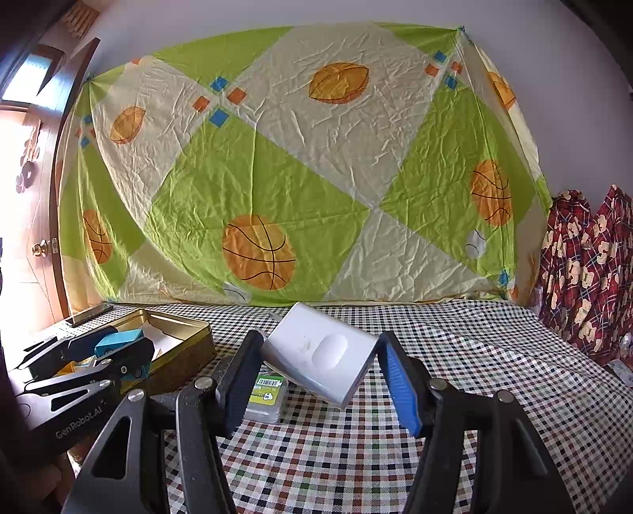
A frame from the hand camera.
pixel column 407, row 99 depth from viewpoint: 41.2 cm
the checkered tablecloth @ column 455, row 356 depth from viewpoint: 29.8 cm
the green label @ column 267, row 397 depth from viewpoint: 21.0 cm
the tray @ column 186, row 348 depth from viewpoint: 26.7 cm
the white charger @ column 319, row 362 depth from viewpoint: 10.0 cm
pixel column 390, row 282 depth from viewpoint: 49.3 cm
